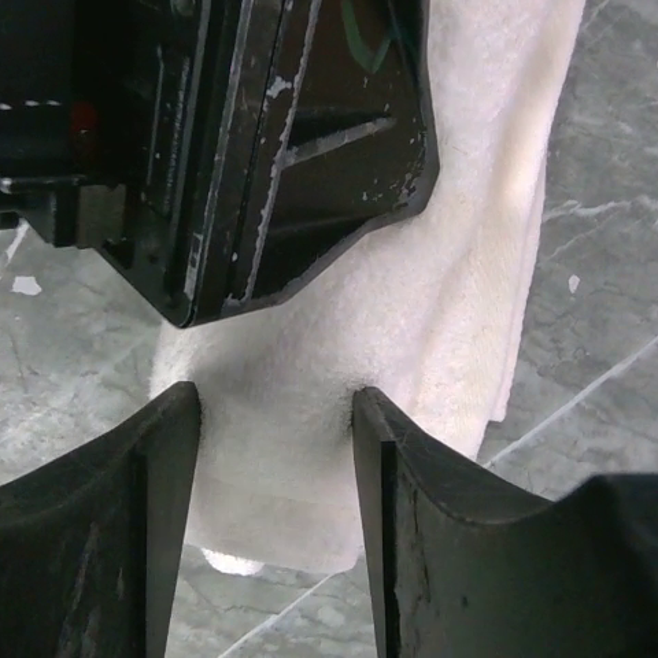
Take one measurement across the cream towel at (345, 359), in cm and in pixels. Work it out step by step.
Real span ≈ 16.1 cm
Endpoints: (195, 544), (557, 101)
Apparent span = √((557 − 195)² + (544 − 101)²) = 572 px
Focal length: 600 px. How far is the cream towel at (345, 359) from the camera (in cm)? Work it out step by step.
Depth = focal length × real span ÷ apparent span = 600 × 16.1 ÷ 572 = 16.9 cm
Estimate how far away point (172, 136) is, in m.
0.073
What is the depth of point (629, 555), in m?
0.033
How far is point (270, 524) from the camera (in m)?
0.164
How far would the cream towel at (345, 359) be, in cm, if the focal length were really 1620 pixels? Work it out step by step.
Depth = focal length × real span ÷ apparent span = 1620 × 16.1 ÷ 572 = 45.6 cm
